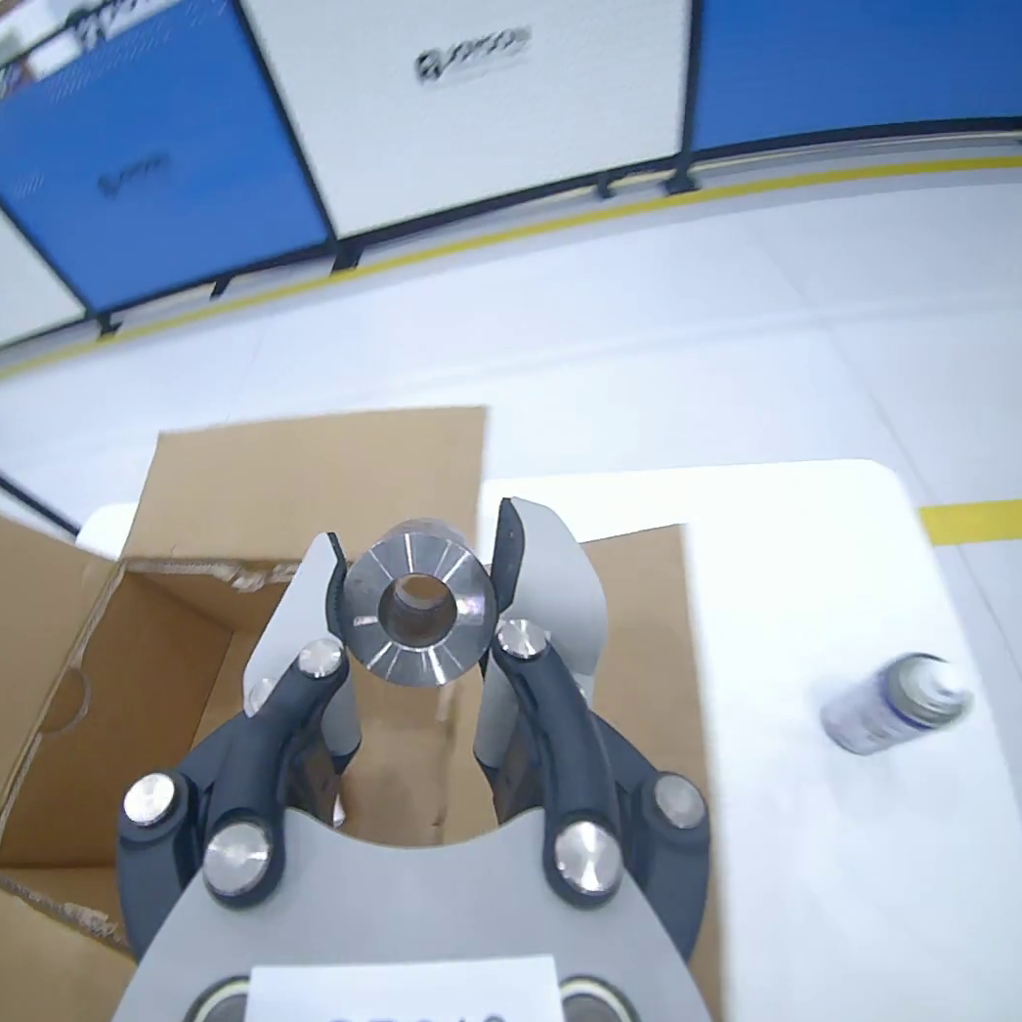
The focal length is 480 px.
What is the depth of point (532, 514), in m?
0.110
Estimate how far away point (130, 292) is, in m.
2.572
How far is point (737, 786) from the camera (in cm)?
32.0
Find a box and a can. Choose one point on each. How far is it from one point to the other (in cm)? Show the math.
Box: pixel (22, 675), depth ~ 32.9 cm
Can: pixel (913, 697), depth ~ 24.2 cm
Offset in the image plane ~ 56.4 cm
Depth offset = 32.9 - 24.2 = 8.7 cm
Distance = sqrt(offset in the image plane**2 + depth offset**2) = sqrt(56.4**2 + 8.7**2) = 57.1 cm
